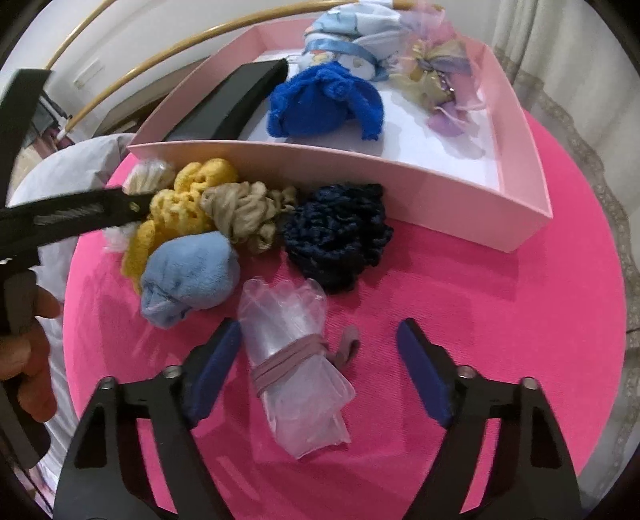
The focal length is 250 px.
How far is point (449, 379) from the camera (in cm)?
6.8
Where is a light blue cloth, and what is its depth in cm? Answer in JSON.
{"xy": [194, 271], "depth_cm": 10.2}
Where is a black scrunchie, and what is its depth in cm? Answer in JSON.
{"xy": [336, 233], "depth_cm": 10.7}
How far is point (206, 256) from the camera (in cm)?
10.4
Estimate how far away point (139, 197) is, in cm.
11.0
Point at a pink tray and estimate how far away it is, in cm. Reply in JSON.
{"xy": [499, 219], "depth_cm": 9.8}
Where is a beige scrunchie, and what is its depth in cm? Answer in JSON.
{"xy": [243, 210], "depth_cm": 11.6}
